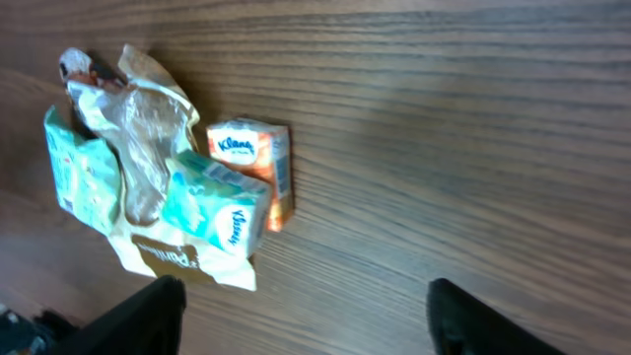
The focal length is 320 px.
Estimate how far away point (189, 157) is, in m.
0.219
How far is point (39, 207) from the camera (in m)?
0.395
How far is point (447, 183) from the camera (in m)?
0.198
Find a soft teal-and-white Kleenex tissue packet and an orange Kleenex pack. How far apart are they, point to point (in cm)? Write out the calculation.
Soft teal-and-white Kleenex tissue packet: pixel (218, 200), depth: about 19.7 cm
Orange Kleenex pack: pixel (248, 143), depth: about 21.3 cm
Gap in the image plane: about 4.0 cm
Depth gap = 21.3 - 19.7 = 1.6 cm
Distance = sqrt(gap in the image plane^2 + depth gap^2) = sqrt(4.0^2 + 1.6^2) = 4.3 cm
